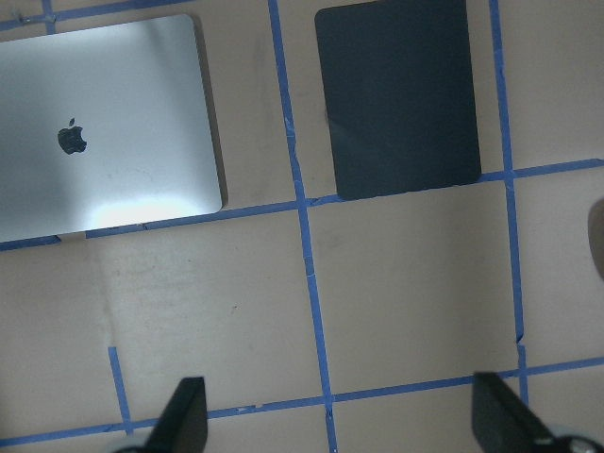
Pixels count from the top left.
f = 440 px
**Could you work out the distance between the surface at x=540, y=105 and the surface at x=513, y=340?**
about 275mm

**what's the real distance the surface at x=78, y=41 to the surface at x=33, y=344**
about 352mm

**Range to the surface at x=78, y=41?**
about 469mm

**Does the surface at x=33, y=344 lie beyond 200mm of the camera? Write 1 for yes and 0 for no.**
1

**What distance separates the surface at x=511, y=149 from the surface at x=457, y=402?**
about 308mm

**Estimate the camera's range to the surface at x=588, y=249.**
about 512mm

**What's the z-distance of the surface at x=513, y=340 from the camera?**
about 526mm

